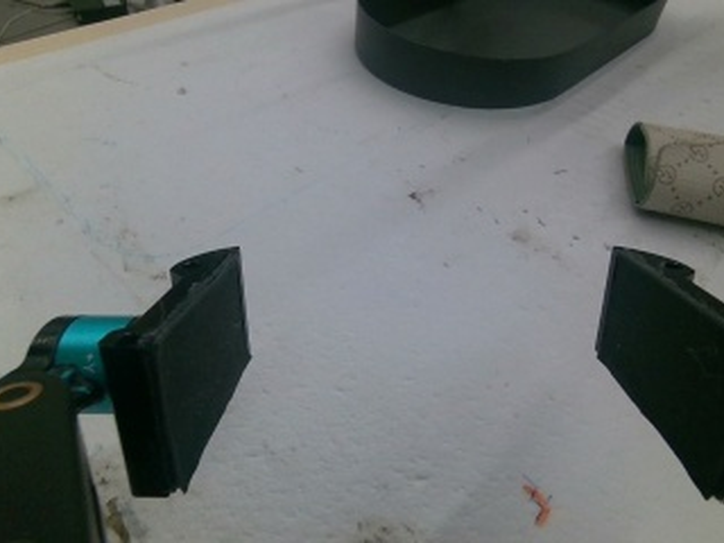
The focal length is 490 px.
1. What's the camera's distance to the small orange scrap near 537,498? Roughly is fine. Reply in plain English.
5 inches.
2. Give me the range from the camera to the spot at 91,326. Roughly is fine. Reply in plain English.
About 3 inches from the camera.
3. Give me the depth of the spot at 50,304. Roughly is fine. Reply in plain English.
It's about 7 inches away.
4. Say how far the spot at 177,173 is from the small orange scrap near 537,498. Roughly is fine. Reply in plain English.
I get 8 inches.
